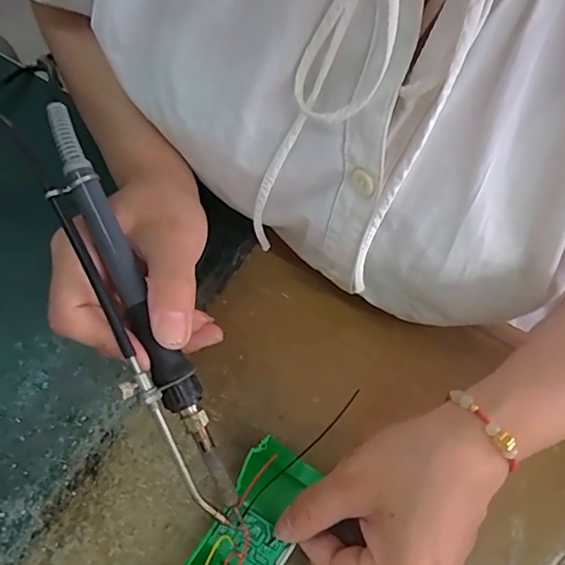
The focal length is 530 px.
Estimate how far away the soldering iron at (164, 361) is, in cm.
23.6
